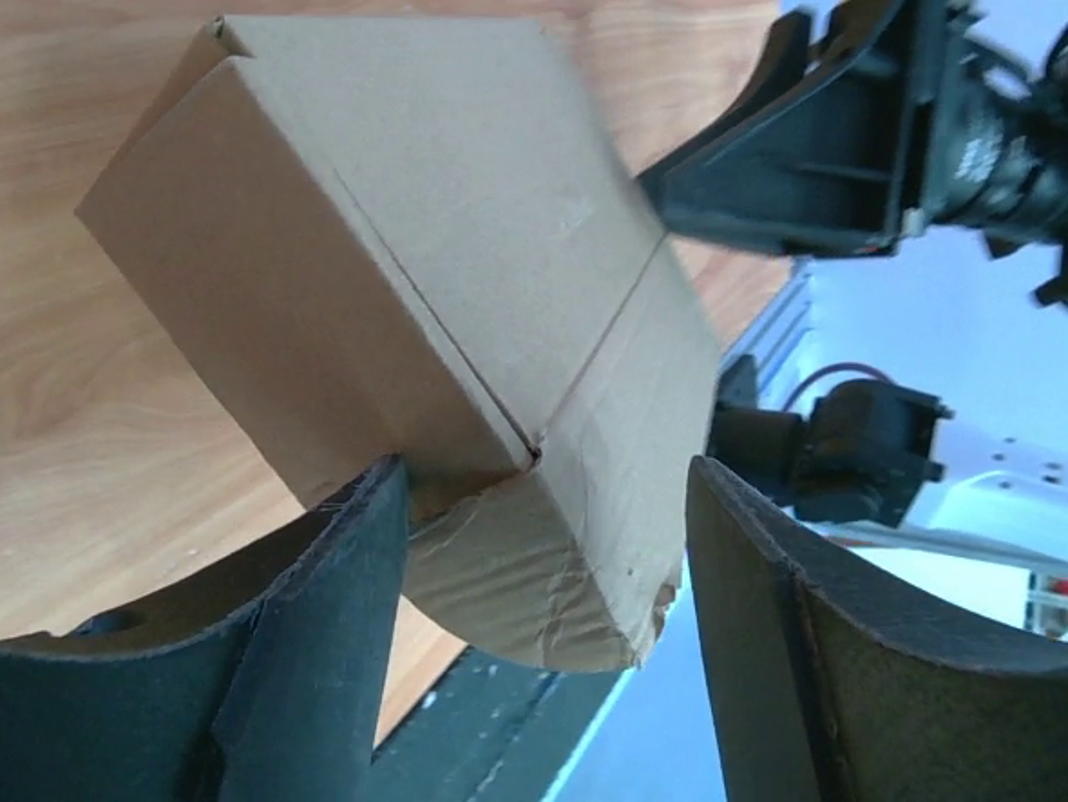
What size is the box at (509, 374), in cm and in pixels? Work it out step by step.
Real span ≈ 14.1 cm
Opposite edges: (224, 18), (678, 585)
Span in the image = √((678 − 224)² + (585 − 18)²) = 726 px
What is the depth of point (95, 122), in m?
0.192
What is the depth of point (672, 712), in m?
0.523
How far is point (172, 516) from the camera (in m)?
0.220
